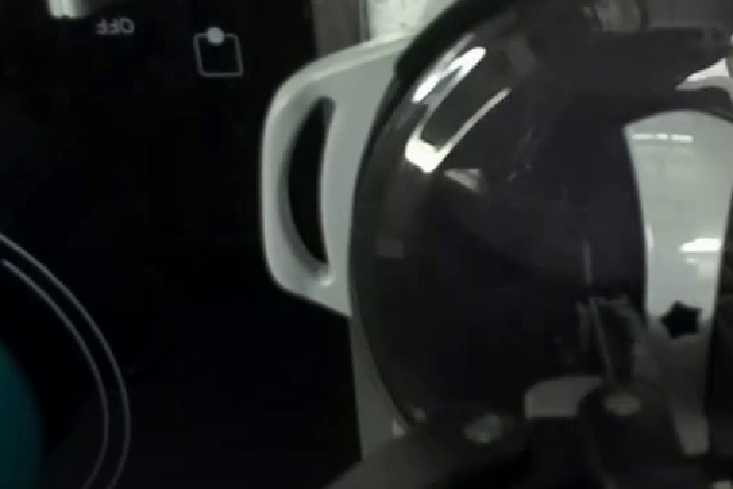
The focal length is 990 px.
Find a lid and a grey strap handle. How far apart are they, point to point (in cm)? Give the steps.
Lid: at (674, 137), depth ≈ 15.7 cm
Grey strap handle: at (344, 80), depth ≈ 17.2 cm
Difference across the image ≈ 5.6 cm
Depth difference = 17.2 - 15.7 = 1.5 cm
Total distance = √(difference across the image² + depth difference²) = √(5.6² + 1.5²) = 5.8 cm
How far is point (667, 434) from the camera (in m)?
0.120
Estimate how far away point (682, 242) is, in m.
0.158
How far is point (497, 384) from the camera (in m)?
0.181
